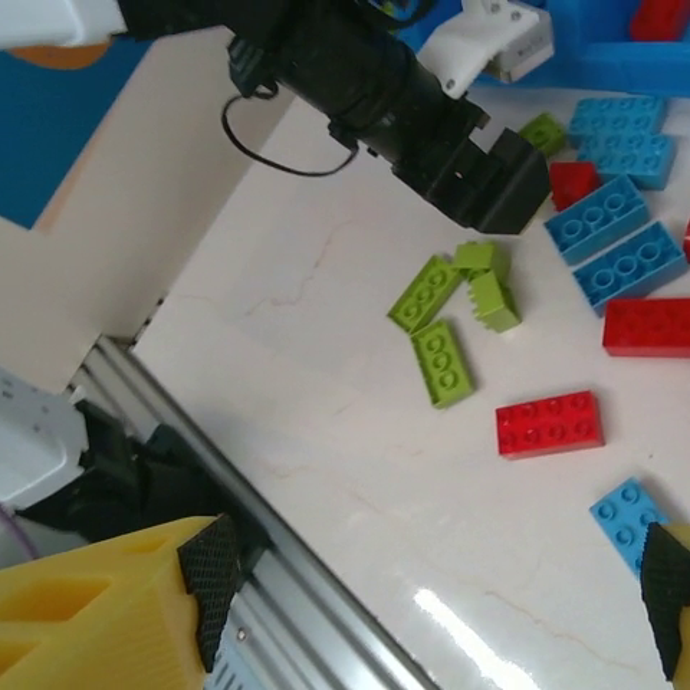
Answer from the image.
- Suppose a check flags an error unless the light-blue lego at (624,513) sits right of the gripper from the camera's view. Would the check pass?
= yes
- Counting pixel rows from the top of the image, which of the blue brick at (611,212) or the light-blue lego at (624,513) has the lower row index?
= the blue brick
